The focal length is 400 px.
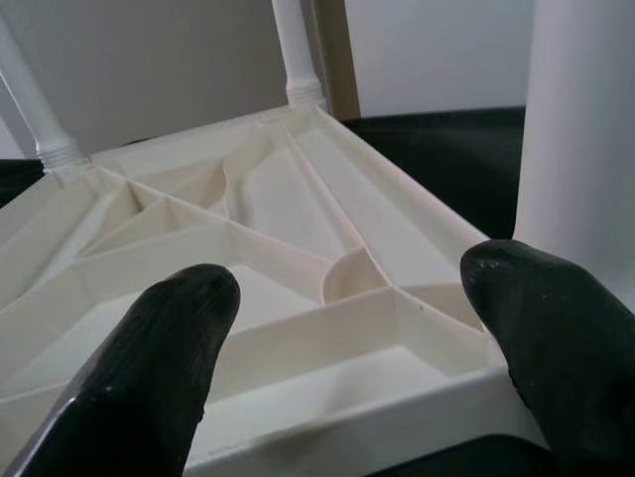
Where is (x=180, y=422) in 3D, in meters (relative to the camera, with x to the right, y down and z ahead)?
(-0.025, 0.033, 0.071)

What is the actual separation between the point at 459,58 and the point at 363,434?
0.40 metres

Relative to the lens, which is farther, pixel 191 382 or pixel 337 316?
pixel 337 316

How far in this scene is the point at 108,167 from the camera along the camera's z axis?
43.4 cm

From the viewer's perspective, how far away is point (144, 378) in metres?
0.06

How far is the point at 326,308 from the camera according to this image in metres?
0.15

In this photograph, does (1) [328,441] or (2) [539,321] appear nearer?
(2) [539,321]

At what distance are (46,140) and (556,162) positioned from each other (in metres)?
0.52

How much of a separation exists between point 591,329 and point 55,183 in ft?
1.74

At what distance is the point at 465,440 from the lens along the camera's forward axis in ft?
0.34

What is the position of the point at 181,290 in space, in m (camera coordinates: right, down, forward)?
(-0.027, 0.011, 0.078)

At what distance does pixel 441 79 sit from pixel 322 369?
357mm

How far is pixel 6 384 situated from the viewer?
0.584 ft

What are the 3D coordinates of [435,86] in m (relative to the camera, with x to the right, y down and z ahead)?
(0.123, -0.155, 0.420)

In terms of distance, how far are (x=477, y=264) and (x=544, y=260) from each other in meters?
0.02

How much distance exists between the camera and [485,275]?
0.293 feet

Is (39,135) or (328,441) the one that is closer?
(328,441)

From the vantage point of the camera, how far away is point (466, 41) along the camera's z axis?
1.278 ft

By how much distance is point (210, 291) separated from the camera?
8.5 centimetres

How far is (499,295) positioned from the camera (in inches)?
3.32

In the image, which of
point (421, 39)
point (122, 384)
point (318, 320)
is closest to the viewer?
point (122, 384)

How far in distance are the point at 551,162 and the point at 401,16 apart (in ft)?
1.23

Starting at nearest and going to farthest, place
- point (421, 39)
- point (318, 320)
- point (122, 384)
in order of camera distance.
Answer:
point (122, 384)
point (318, 320)
point (421, 39)
